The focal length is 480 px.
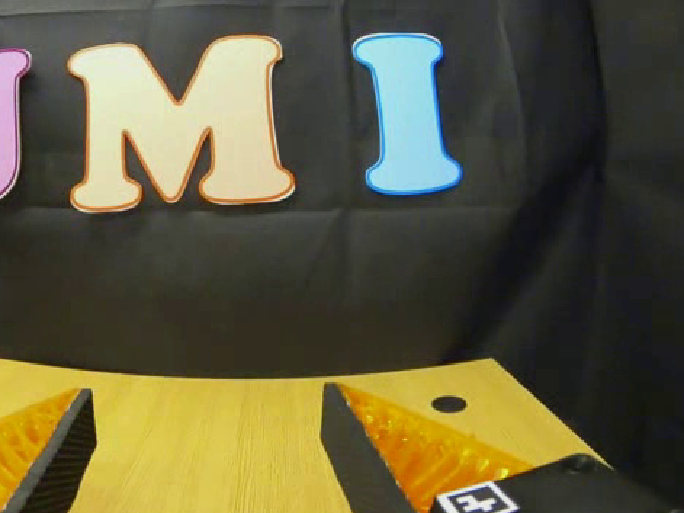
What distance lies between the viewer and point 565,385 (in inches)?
38.69

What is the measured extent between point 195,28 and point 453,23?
1.549 feet

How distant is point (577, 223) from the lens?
0.89 meters

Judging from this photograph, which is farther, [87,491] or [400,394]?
[400,394]

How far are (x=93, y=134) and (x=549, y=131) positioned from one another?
2.741ft

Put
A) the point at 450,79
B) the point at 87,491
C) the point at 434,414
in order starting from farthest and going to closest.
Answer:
the point at 450,79, the point at 434,414, the point at 87,491

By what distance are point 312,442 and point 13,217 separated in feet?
2.07

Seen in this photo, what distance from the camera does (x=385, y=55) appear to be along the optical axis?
2.363 feet

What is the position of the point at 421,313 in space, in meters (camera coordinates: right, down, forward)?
(0.148, 0.118, 0.830)

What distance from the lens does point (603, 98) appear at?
837mm

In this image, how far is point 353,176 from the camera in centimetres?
74.9

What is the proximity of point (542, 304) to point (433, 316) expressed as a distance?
262mm

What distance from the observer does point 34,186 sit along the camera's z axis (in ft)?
2.06

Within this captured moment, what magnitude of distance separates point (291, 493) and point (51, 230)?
0.59 meters

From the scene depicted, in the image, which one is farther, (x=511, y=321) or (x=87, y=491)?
(x=511, y=321)

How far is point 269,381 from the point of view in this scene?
30.32 inches

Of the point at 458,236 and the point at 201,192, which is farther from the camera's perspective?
the point at 458,236

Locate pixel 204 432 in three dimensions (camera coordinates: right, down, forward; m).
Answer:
(-0.175, 0.290, 0.595)

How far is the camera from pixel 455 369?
2.744 feet

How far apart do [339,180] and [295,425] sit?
436mm

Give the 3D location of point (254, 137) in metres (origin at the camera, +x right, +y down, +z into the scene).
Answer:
(-0.135, -0.214, 0.701)

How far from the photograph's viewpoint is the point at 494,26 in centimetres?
75.6

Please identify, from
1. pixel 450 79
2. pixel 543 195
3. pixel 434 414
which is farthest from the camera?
pixel 543 195
